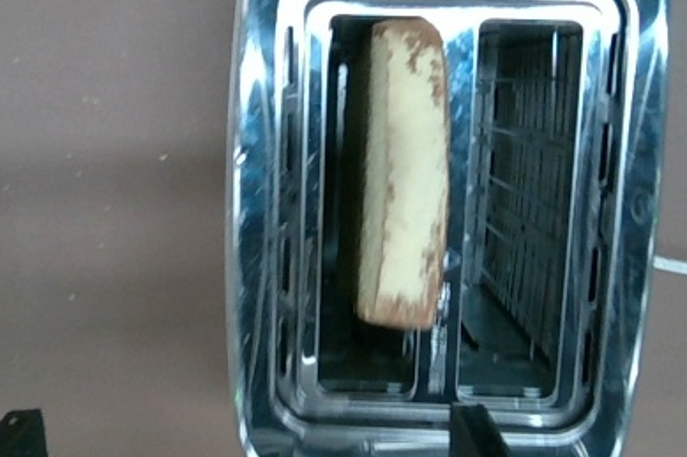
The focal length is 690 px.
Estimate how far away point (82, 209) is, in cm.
43.0
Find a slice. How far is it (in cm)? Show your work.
Pixel: (408, 119)
Endpoints: (397, 327), (414, 17)
Apparent size = sqrt((414 - 397)^2 + (327 - 17)^2) = 310 px
Real size: about 10.0 cm
Distance = focal length * real size / apparent size = 690 * 10.0 / 310 = 22.3 cm
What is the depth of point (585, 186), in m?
0.245
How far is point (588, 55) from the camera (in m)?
0.238
